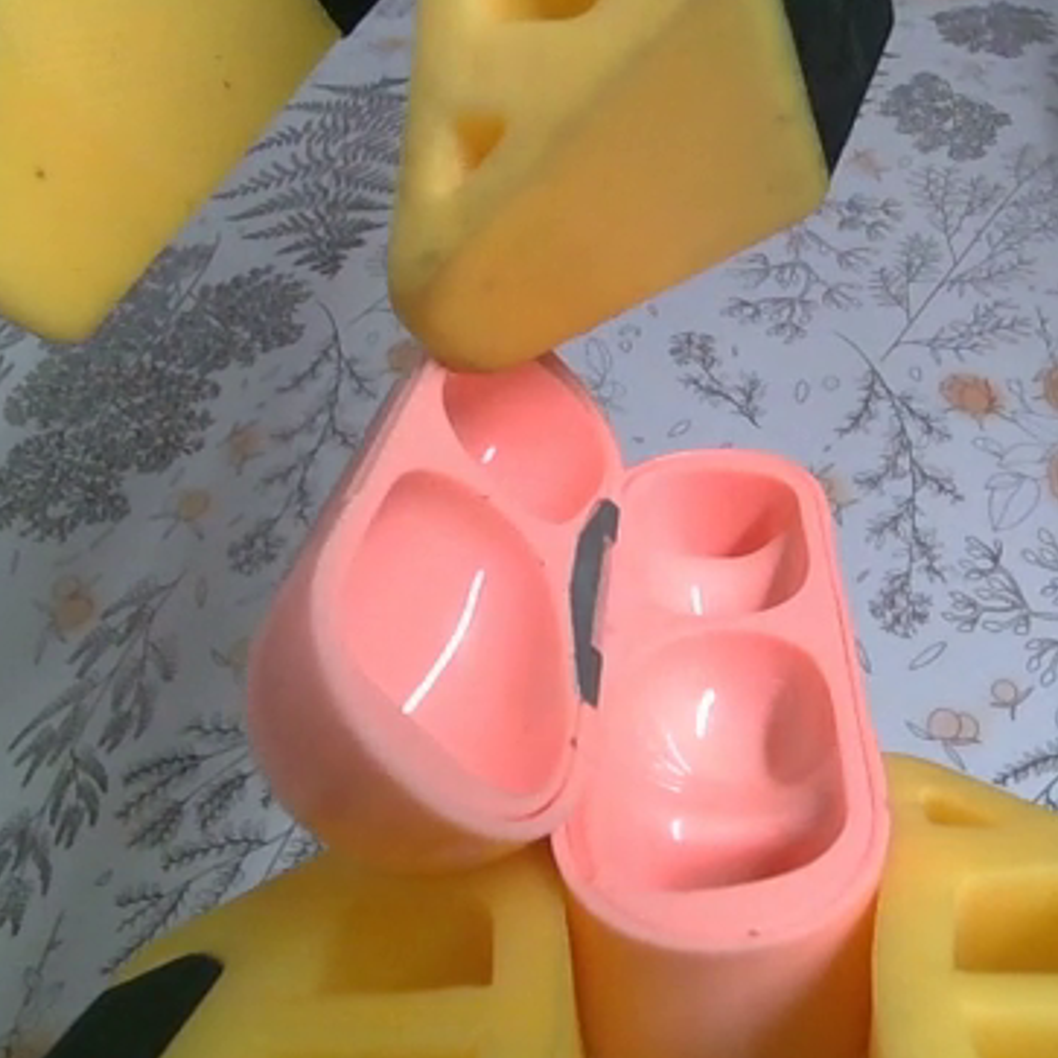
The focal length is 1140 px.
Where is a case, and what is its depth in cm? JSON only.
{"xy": [531, 636], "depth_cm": 7.6}
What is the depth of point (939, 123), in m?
0.518
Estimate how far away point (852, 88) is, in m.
0.107
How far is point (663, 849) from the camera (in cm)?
7.2
